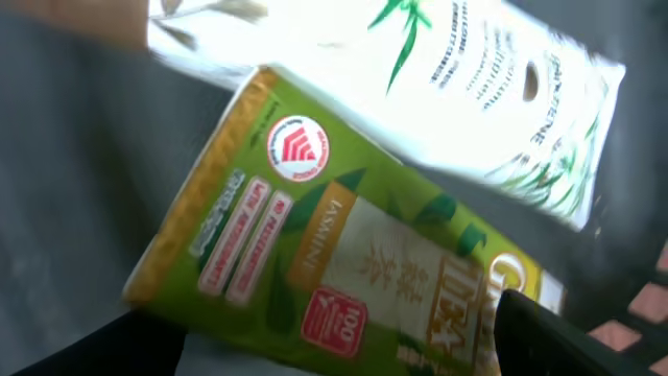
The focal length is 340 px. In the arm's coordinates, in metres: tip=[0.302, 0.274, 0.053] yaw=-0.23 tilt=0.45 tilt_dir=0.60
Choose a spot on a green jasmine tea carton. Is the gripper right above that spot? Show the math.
Green jasmine tea carton: at (312, 230)
Where the gripper would land: (332, 309)
Error right in the picture ≈ -0.009 m
Error up in the picture ≈ 0.027 m
Picture right, in the arm's axes = (cos(yaw), sin(yaw)) = (cos(-0.23), sin(-0.23)) = (0.974, -0.228)
Picture up, in the arm's axes = (-sin(yaw), cos(yaw)) = (0.228, 0.974)
Move = error right × picture right + error up × picture up = -0.009 × (0.974, -0.228) + 0.027 × (0.228, 0.974) = (-0.003, 0.028) m
Goal = tip + move = (0.302, 0.274) + (-0.003, 0.028) = (0.299, 0.302) m
Length of the move = √((-0.003)² + 0.028²) = 0.028 m
Lined up (within 0.02 m)? 0.028 ≥ 0.02, so no
